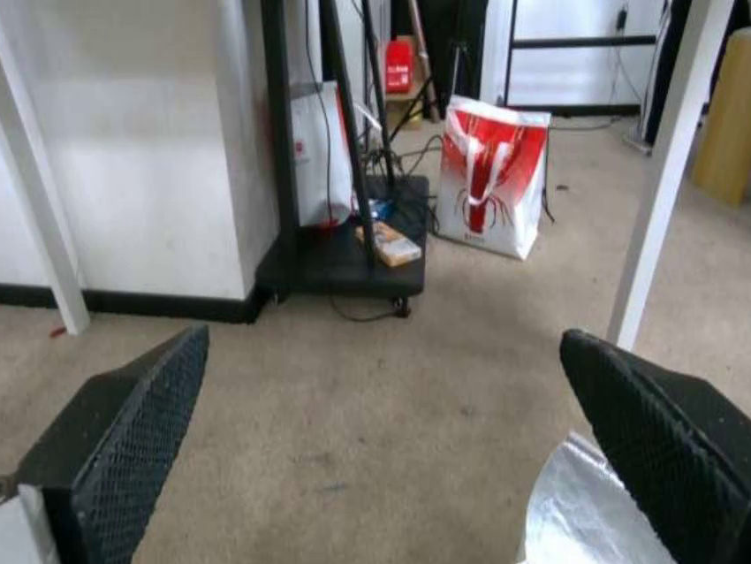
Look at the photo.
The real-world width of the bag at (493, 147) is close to 0.29 meters.
